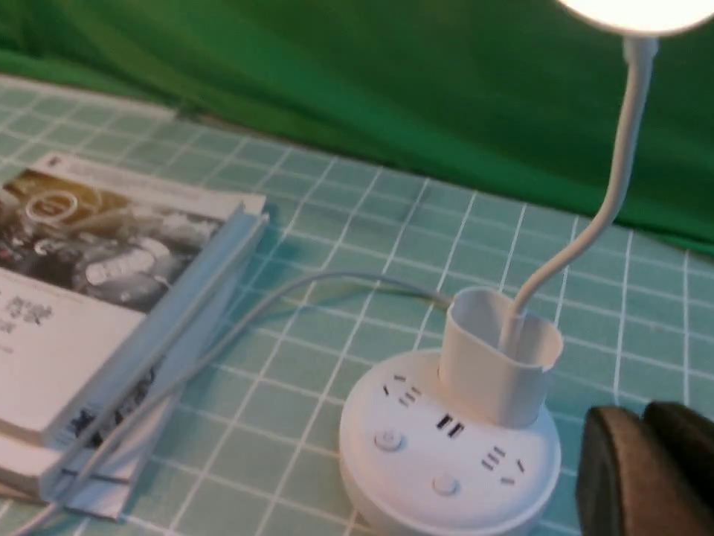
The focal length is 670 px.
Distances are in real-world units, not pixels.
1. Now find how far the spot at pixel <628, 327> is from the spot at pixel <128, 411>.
about 363 millimetres
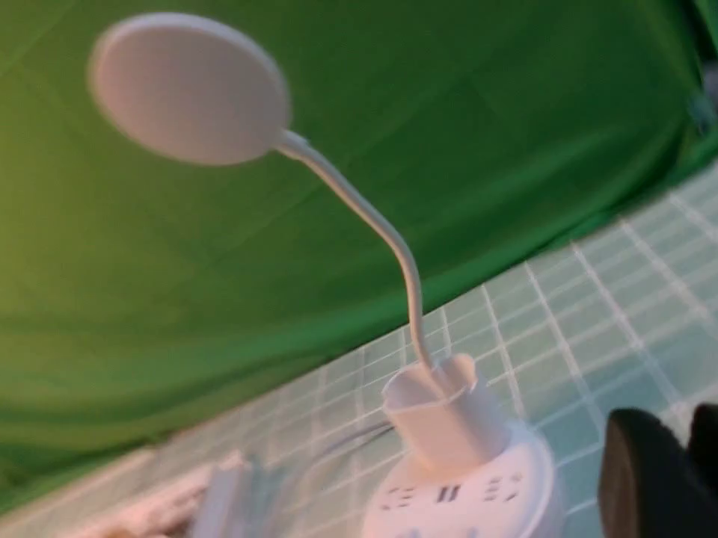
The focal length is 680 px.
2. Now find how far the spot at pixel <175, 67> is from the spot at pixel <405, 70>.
about 345 millimetres
